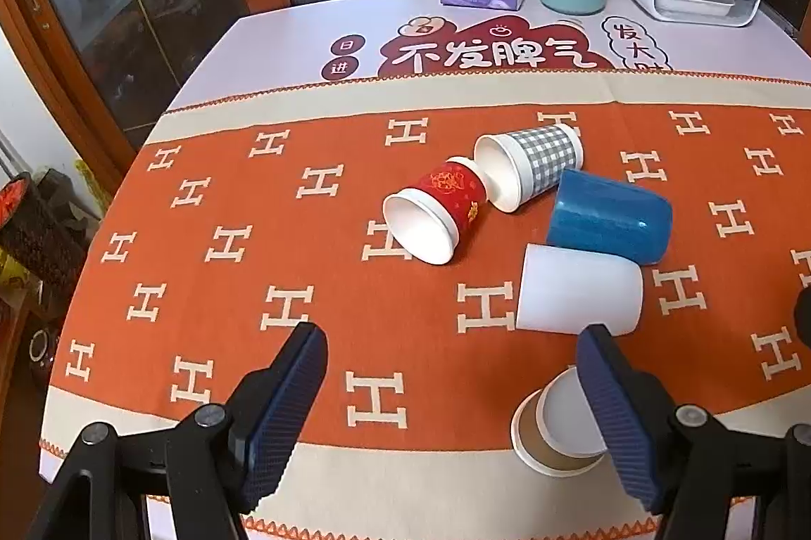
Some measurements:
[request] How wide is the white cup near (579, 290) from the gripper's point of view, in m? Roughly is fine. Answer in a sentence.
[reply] The width across the white cup near (579, 290) works out to 0.06 meters.
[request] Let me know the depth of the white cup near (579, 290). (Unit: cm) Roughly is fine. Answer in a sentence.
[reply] Seen from the camera, the white cup near (579, 290) lies at a depth of 30 centimeters.
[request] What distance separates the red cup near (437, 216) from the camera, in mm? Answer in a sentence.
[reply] The range from the camera to the red cup near (437, 216) is 336 millimeters.
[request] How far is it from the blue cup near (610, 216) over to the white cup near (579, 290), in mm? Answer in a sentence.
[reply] The Euclidean distance from the blue cup near (610, 216) to the white cup near (579, 290) measures 73 millimeters.
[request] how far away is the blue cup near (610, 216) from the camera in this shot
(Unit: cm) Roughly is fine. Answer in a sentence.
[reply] The depth of the blue cup near (610, 216) is 34 centimeters.
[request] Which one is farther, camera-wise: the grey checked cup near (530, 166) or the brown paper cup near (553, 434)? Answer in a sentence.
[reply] From the camera's viewpoint, the farther of the grey checked cup near (530, 166) and the brown paper cup near (553, 434) is the grey checked cup.
